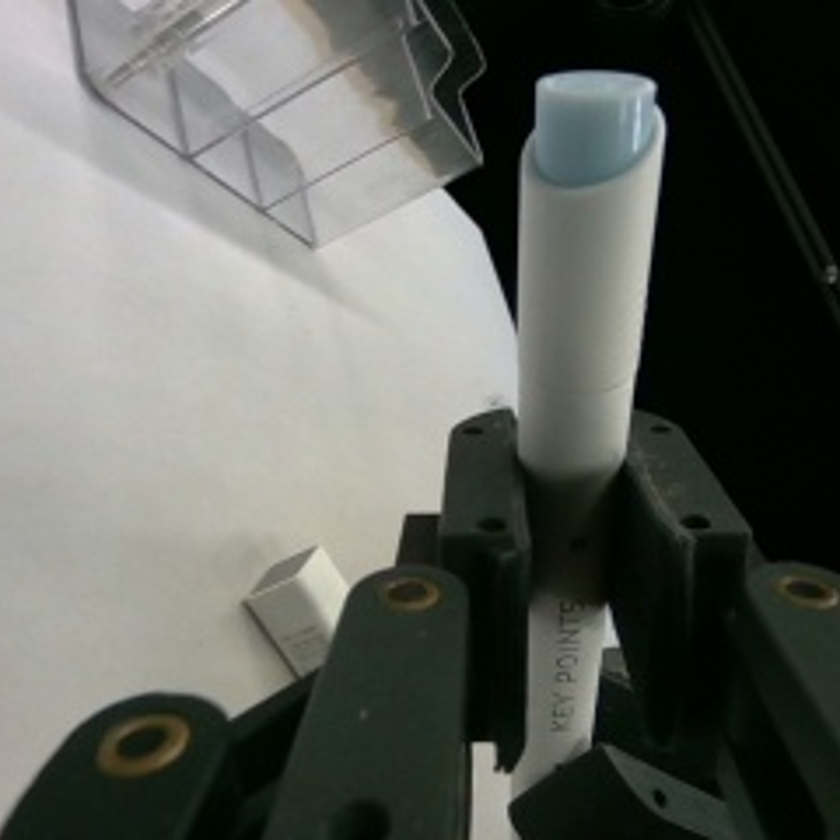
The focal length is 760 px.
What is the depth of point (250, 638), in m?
0.205
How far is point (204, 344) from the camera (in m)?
0.239
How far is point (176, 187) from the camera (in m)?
0.259
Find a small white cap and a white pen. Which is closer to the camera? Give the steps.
Small white cap: at (299, 607), depth ≈ 20.4 cm
White pen: at (586, 299), depth ≈ 8.0 cm
Compare the depths: 8.0 < 20.4
Closer: white pen
